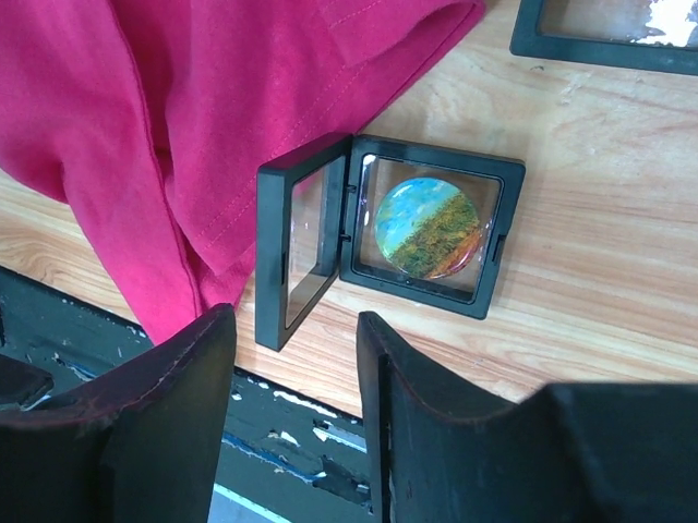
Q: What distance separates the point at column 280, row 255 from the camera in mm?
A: 155
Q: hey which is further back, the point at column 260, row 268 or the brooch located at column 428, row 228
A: brooch located at column 428, row 228
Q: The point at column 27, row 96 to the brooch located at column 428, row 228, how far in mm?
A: 185
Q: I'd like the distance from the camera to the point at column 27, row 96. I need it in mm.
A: 196
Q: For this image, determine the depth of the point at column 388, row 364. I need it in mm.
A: 95
